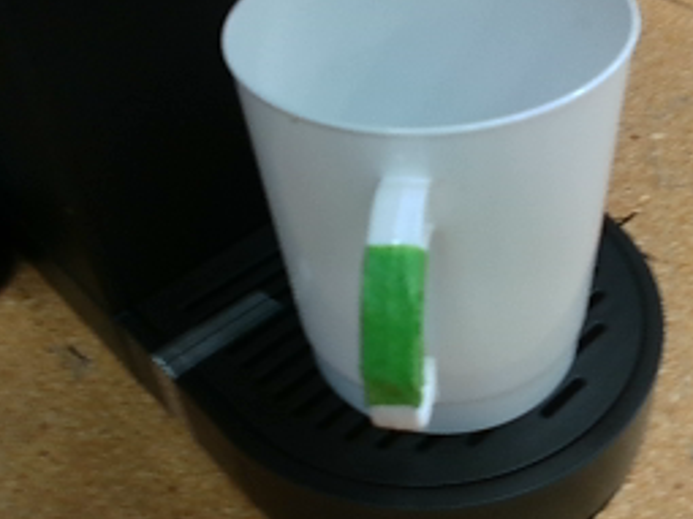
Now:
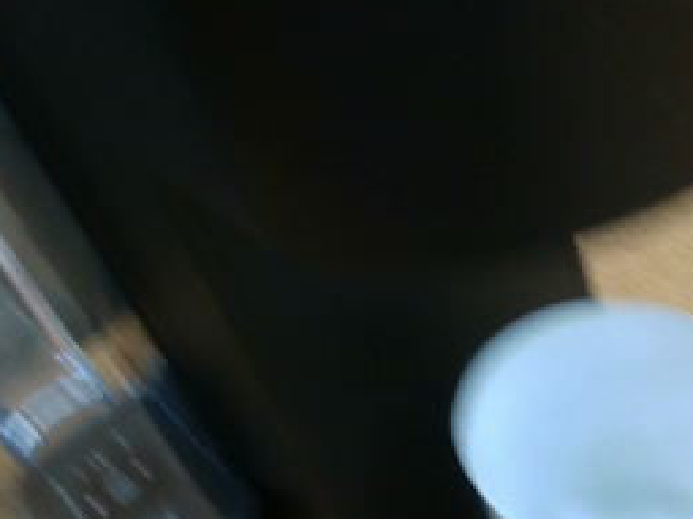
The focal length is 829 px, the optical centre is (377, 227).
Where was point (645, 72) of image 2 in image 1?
out of view
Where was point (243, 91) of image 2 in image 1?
out of view
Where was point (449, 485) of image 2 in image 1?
[227, 172]
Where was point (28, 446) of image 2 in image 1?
out of view
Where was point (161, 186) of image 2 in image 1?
out of view
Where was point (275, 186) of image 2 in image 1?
out of view
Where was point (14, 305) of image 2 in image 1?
out of view
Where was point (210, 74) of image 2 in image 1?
out of view
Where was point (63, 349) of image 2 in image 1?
out of view
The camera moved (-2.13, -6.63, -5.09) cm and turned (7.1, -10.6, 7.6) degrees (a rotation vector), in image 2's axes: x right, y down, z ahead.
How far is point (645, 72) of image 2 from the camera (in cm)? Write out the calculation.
Match in image 1: out of view, so can't triangulate
Depth by eye ≈ 10.1 cm
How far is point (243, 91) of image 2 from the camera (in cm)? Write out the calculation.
Match in image 1: out of view, so can't triangulate
Depth by eye ≈ 11.4 cm
